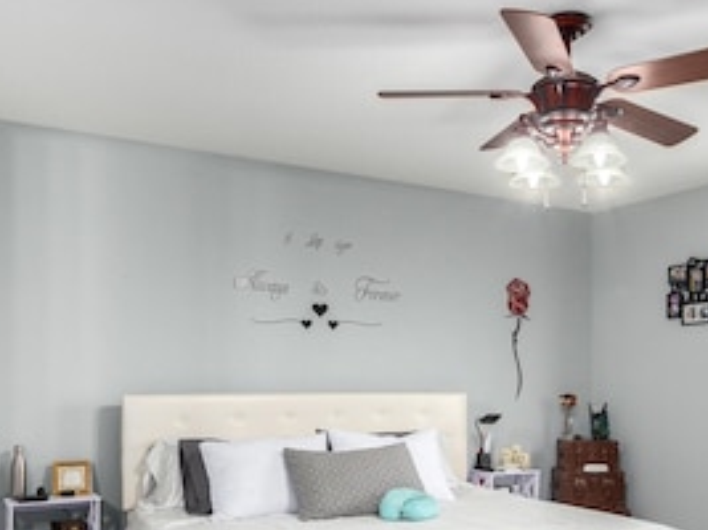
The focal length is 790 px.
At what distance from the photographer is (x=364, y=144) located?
4.40 m

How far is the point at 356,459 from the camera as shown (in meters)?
3.74

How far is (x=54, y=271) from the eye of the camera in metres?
4.27

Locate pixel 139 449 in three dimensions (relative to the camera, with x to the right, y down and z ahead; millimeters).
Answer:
(-1096, 969, 4136)

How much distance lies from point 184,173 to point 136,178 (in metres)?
0.26

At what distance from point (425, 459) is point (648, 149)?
210 centimetres

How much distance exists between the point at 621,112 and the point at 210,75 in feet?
5.65

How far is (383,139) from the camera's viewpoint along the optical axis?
169 inches

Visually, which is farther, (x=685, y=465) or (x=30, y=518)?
(x=685, y=465)

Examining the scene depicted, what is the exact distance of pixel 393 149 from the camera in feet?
14.7

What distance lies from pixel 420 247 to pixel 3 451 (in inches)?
105

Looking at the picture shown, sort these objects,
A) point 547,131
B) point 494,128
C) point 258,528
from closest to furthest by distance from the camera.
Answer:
point 547,131 < point 258,528 < point 494,128

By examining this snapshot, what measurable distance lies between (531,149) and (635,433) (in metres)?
3.10

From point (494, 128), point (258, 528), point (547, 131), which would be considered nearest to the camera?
point (547, 131)

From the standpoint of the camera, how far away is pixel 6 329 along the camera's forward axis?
13.6 feet

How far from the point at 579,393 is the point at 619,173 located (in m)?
3.09

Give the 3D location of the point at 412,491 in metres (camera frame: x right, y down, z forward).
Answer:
(0.28, 1.07, 3.60)

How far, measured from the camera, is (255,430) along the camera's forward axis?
4.42 m

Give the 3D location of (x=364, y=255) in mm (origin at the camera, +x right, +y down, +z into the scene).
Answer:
(86, -39, 5021)

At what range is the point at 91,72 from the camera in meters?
3.58

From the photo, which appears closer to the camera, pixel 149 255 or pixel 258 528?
pixel 258 528

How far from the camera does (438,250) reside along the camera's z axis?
17.3 ft

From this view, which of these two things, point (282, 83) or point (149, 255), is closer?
point (282, 83)
